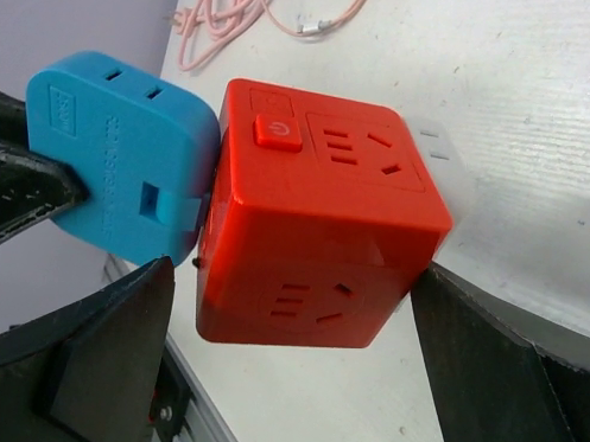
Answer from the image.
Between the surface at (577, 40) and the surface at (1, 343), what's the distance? Roughly 9 inches.
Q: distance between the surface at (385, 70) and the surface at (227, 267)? Roughly 9 inches.
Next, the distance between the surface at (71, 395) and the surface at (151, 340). Roughly 2 inches.
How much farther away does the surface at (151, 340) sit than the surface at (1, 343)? Roughly 2 inches.
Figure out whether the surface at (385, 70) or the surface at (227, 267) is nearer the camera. The surface at (227, 267).
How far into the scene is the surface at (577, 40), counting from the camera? Roughly 8 inches.
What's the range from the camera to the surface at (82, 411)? Roughly 3 inches.
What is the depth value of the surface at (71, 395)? Roughly 3 inches.
